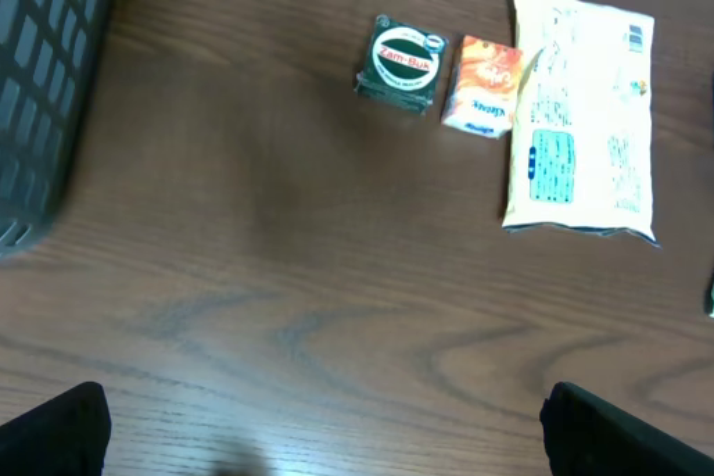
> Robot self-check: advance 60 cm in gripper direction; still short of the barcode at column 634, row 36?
no
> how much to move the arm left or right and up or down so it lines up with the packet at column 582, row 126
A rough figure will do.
right: 21 cm, up: 0 cm
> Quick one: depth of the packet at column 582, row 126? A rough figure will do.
36 cm
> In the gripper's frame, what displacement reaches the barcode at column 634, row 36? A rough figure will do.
right: 26 cm, up: 7 cm, forward: 35 cm
